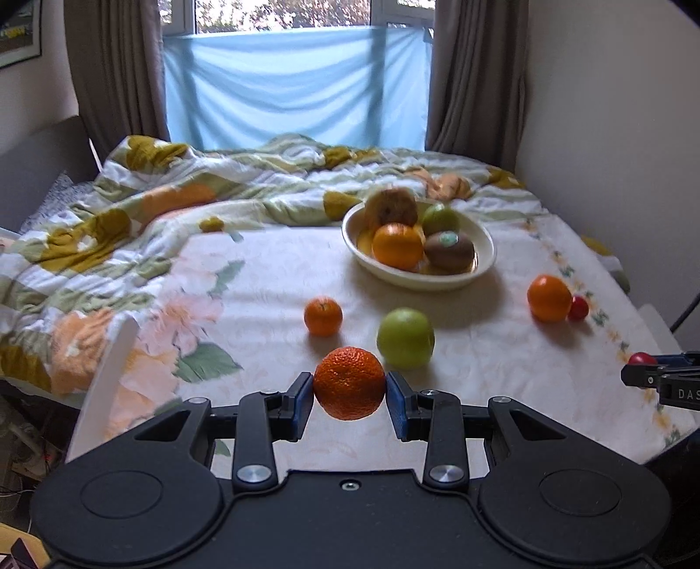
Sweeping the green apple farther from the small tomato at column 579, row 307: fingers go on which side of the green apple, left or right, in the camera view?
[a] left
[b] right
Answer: b
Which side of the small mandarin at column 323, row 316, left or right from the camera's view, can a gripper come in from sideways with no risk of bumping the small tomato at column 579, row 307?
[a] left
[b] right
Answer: a
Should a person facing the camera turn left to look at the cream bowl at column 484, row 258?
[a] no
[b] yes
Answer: b
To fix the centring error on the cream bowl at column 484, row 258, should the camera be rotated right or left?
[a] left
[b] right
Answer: b
